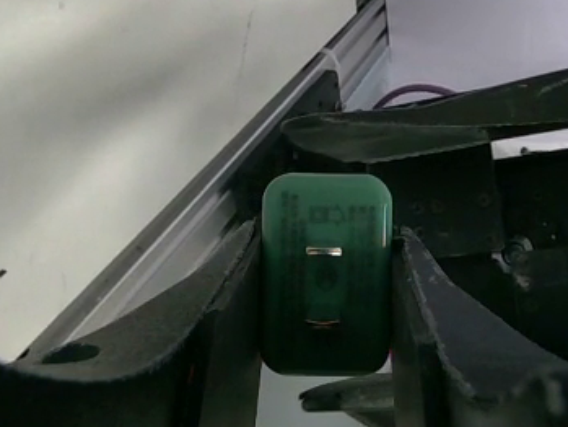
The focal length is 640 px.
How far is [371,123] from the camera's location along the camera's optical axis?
0.621ft

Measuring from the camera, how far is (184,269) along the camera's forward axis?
0.427 m

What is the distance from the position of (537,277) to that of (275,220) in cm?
12.6

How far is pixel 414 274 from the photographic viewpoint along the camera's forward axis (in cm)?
11.3

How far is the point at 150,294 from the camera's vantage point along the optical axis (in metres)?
0.397

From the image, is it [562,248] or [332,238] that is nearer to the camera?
[332,238]

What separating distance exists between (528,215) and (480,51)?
0.548 meters

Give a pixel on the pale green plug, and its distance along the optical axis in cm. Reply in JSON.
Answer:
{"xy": [324, 277], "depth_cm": 10.9}

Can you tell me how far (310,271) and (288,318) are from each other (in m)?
0.021

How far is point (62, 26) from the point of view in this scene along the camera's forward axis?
1.010ft

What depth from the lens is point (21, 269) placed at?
1.019 feet

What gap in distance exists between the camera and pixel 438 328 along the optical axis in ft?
0.279

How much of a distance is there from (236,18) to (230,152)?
0.095 metres

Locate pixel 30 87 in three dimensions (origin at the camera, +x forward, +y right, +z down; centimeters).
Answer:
(29.6, -11.3, -5.7)

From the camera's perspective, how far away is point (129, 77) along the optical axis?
355 millimetres

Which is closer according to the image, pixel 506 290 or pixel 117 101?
pixel 506 290

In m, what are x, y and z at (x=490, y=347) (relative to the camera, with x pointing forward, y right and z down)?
(0.077, 0.025, 0.016)

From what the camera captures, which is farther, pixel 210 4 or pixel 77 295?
pixel 210 4
